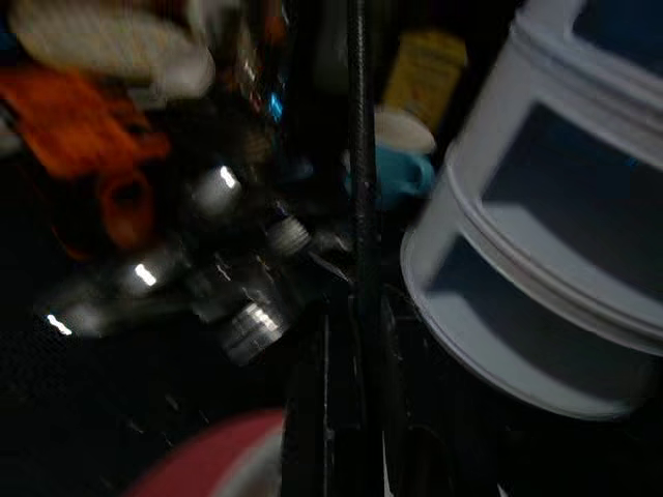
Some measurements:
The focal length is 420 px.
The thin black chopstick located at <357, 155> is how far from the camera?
roughly 10.3 centimeters

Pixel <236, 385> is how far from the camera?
roughly 29.8 centimeters

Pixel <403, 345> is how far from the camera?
roughly 7.7 centimeters

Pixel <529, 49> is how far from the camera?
roughly 24.1 centimeters

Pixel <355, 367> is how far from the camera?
roughly 7.6 centimeters

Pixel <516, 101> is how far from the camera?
roughly 25.4 centimeters

